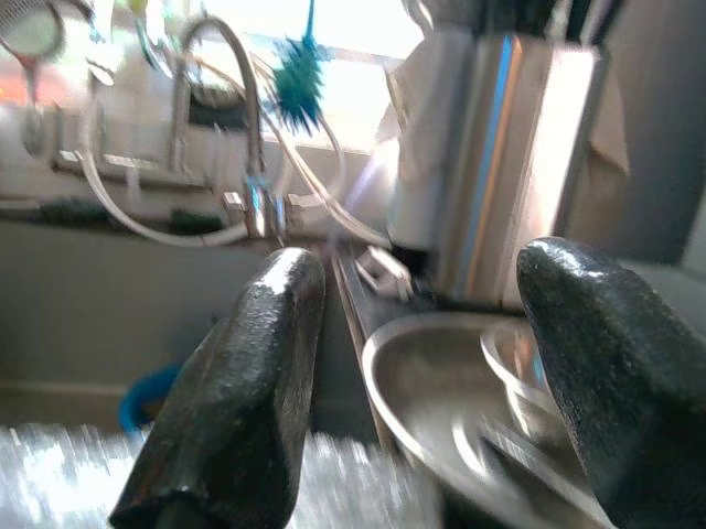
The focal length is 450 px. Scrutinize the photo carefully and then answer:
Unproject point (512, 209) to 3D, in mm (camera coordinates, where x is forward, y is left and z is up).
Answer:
(376, -139, 41)

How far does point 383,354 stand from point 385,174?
1.249ft

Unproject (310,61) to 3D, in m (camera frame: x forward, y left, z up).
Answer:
(0.411, 0.036, 0.183)

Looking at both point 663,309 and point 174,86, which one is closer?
point 663,309

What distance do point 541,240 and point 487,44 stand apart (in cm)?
33.6

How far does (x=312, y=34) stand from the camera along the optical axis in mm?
424

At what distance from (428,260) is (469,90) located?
0.528 ft

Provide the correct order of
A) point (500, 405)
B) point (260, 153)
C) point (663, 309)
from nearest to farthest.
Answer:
point (663, 309)
point (500, 405)
point (260, 153)

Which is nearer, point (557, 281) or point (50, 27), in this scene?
point (557, 281)

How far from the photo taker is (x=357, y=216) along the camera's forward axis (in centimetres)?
59.6

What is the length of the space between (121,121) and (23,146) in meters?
0.13

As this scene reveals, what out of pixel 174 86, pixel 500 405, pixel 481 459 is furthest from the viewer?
pixel 174 86

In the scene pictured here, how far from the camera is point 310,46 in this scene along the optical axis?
41.6 cm

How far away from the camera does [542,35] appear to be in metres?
0.38

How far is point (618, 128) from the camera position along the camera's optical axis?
463 mm

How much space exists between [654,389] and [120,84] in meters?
0.61

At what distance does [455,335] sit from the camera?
0.923 ft

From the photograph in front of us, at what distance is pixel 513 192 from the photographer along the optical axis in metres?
0.37

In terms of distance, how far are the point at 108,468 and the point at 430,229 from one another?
14.75 inches

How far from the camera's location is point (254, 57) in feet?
1.39

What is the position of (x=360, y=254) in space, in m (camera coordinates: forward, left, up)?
(0.525, -0.013, 0.005)

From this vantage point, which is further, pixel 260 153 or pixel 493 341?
pixel 260 153

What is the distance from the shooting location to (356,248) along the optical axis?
545 millimetres
